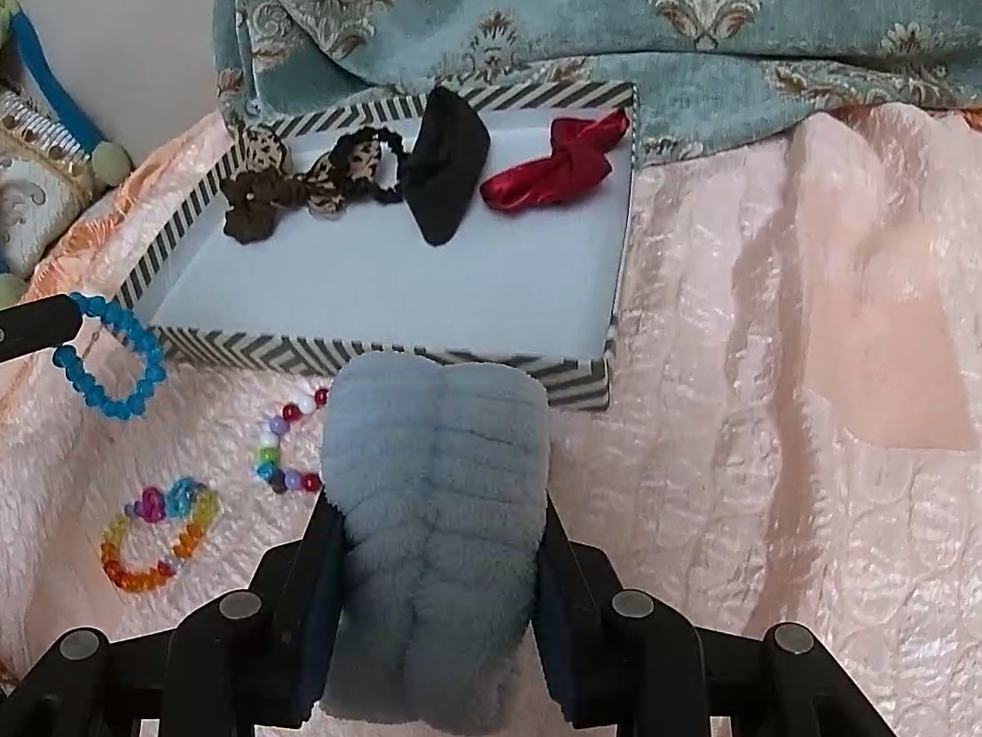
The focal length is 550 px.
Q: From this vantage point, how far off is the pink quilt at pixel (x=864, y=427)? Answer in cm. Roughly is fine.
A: 17
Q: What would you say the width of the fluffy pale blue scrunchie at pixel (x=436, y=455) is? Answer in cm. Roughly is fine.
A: 4
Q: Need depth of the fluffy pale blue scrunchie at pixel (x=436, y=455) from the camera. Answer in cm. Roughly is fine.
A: 10
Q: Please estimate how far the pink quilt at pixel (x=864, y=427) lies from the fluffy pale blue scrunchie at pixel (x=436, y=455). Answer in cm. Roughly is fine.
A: 18
